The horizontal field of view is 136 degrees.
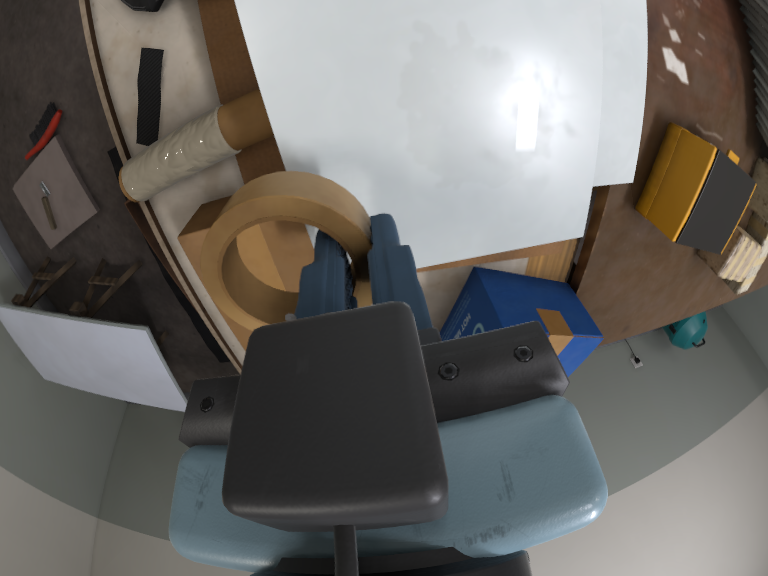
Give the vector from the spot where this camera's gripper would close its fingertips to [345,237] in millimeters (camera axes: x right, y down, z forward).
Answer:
(-4, 1, -23)

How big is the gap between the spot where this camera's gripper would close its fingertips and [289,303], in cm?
5.6

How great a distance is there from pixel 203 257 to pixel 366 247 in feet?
0.245

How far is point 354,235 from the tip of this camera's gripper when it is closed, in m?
0.024

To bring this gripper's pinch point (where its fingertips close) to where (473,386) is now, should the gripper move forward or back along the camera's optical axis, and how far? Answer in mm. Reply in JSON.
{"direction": "back", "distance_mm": 92}

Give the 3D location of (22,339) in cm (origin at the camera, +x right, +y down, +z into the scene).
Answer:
(-174.4, 24.8, 83.8)

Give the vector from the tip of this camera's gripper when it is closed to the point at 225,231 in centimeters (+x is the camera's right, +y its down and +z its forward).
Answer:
(-5.5, -0.2, -3.2)

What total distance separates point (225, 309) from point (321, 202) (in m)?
0.078

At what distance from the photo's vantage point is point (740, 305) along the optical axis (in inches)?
65.25

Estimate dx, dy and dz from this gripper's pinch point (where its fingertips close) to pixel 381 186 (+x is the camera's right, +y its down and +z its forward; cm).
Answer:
(1.0, -4.2, 4.2)

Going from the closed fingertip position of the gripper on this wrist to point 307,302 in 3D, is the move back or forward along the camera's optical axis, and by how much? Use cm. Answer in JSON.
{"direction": "back", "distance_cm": 4.8}

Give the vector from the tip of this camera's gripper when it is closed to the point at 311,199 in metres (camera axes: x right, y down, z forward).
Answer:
(-0.016, -0.013, -0.036)

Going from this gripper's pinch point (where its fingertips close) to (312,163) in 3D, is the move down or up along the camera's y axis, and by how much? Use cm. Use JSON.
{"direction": "up", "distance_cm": 5.4}

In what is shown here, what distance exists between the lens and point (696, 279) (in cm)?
51.3

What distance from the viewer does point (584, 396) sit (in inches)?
64.73

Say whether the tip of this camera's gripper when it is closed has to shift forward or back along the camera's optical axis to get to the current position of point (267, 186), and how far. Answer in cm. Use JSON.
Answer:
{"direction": "back", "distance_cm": 3.2}

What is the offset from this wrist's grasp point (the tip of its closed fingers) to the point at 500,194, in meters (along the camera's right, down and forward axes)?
(0.092, -0.043, 0.052)

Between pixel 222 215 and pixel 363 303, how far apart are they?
7.8cm

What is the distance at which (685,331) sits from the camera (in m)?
1.455

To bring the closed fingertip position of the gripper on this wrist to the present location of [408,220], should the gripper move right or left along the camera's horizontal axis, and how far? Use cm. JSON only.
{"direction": "right", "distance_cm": 2.8}
